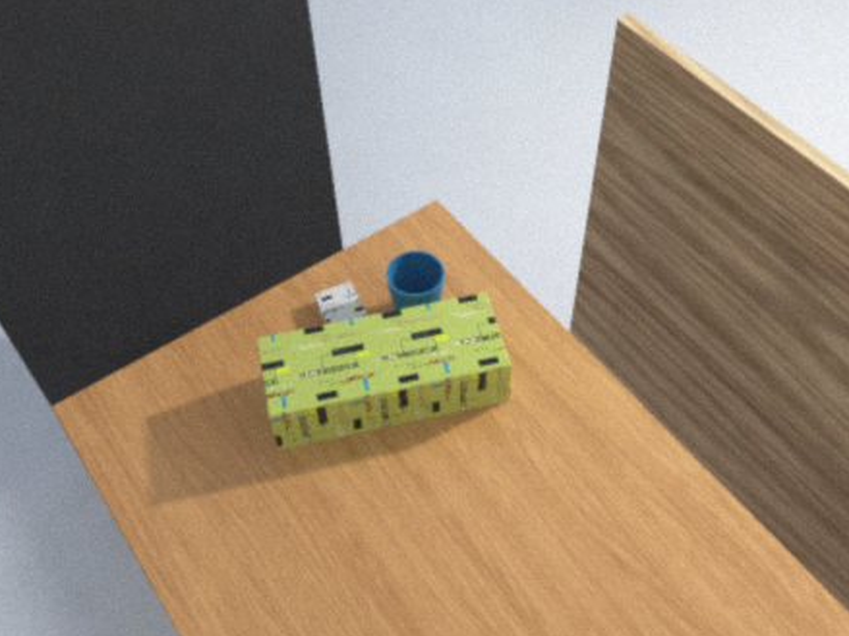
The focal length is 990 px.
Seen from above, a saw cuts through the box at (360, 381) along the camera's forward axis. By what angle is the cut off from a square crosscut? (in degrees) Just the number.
13
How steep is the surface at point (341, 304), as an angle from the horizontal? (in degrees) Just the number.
0
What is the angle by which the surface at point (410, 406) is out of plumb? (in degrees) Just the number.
0
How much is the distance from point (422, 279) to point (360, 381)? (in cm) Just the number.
18
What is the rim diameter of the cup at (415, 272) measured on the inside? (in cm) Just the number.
6
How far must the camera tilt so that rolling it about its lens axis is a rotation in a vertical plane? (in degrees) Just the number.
53
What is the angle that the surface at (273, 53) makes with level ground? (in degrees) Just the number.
90
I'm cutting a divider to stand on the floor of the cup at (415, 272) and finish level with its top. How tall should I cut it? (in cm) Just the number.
7
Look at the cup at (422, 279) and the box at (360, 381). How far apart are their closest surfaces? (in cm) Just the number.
1
